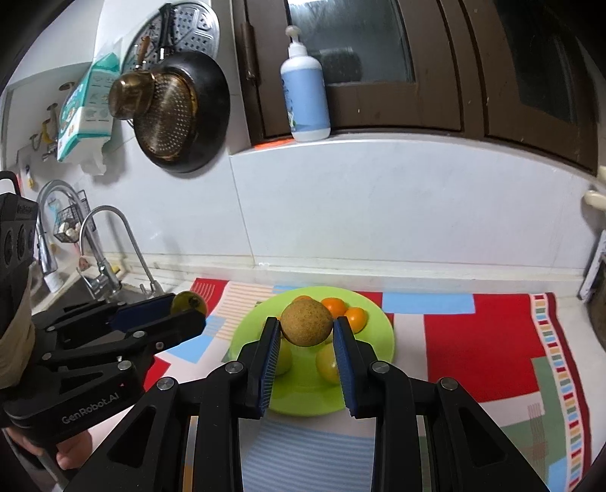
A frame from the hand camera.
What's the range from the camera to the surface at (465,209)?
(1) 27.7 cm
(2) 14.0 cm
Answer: (1) 27.7 cm
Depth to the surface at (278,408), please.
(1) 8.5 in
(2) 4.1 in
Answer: (1) 8.5 in
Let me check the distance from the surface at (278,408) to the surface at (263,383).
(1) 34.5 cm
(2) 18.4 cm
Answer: (2) 18.4 cm
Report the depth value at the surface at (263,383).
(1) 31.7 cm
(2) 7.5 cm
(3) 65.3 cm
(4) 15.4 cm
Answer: (2) 7.5 cm
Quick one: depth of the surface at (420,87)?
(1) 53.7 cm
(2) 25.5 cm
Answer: (2) 25.5 cm
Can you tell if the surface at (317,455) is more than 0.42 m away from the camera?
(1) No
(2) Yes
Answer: (1) No
